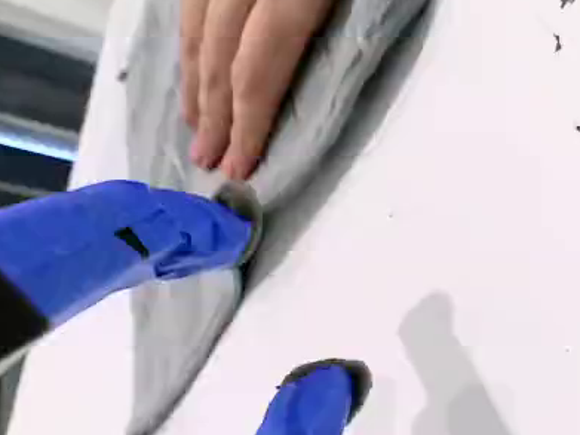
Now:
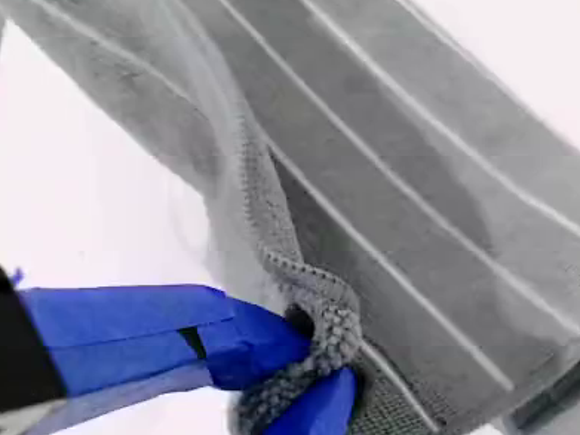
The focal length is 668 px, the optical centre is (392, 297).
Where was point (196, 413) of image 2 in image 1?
[63, 422]
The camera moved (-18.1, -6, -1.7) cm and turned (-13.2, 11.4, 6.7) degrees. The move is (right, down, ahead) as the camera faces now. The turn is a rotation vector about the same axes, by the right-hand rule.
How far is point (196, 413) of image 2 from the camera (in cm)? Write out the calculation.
Match in image 1: (63, 422)
Lens distortion: small
Corrected for the turn = (63, 422) rotated by (13.2, -11.4, -6.7) degrees = (-101, 322)
Shift in x = -101 - 196 = -297 px
Pixels from centre = -101 - 392 = -493 px
Depth = (focal length · move right - pixels from centre · move ahead) / shift = (668 · (-18.1) - (-493) · (-1.7)) / (-297) = (-12090.8 - 838.1) / (-297) = -12928.9 / (-297) = 43.5 cm
